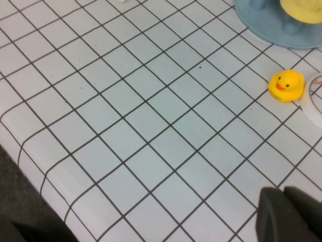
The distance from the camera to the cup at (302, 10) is 43.2 centimeters.
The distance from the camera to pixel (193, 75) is 45.2 centimeters.
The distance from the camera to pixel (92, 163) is 37.1 centimeters.
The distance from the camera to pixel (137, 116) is 40.8 centimeters.
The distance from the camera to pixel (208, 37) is 49.3 centimeters.
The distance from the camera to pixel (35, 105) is 40.0 centimeters.
